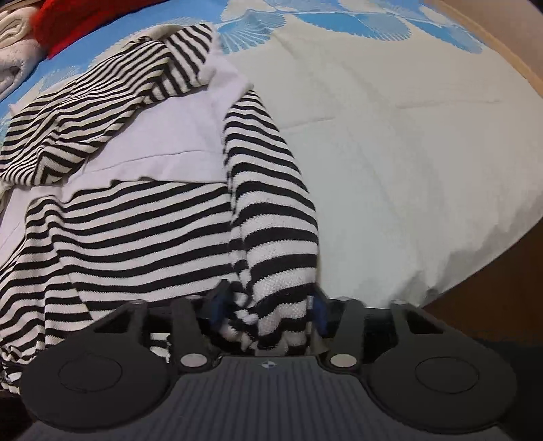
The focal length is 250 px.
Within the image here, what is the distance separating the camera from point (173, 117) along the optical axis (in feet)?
0.816

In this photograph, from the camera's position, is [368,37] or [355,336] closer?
[355,336]

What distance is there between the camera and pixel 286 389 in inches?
1.91

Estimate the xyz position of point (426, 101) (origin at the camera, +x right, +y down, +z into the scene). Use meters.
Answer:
(0.204, -0.164, 0.256)

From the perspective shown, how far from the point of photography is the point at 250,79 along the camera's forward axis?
0.269 metres

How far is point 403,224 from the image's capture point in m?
0.189

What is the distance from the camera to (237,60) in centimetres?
29.3

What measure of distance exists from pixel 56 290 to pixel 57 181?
0.143 metres

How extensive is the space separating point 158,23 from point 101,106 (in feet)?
1.245

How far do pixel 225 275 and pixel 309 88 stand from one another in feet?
0.741

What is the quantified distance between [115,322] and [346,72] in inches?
13.58

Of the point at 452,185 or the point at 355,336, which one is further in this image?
the point at 452,185

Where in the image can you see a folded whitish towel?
(15,40)

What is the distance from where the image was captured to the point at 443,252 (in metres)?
0.179

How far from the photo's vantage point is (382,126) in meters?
0.233

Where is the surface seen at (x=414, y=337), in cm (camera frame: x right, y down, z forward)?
(4.3, 3.2, 6.1)

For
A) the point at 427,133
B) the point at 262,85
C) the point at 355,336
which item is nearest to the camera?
the point at 355,336

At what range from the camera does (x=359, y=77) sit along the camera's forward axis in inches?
10.67
